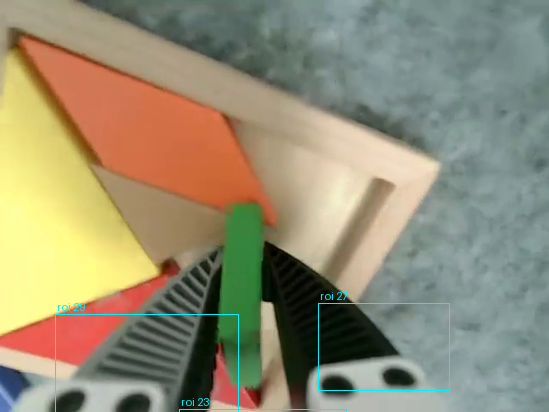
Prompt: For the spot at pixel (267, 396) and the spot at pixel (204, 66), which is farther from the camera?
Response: the spot at pixel (267, 396)

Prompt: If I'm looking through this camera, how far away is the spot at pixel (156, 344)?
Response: 8.4 cm

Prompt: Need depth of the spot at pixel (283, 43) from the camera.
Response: 9.1 cm

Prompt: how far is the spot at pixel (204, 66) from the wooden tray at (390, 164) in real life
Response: 5.2 cm

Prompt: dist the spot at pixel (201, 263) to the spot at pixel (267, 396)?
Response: 7.1 cm

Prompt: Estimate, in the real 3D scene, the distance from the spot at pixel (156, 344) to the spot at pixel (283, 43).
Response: 7.3 cm

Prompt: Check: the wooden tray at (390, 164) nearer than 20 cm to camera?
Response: yep

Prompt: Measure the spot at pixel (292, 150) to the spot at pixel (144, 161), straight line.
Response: 3.9 cm

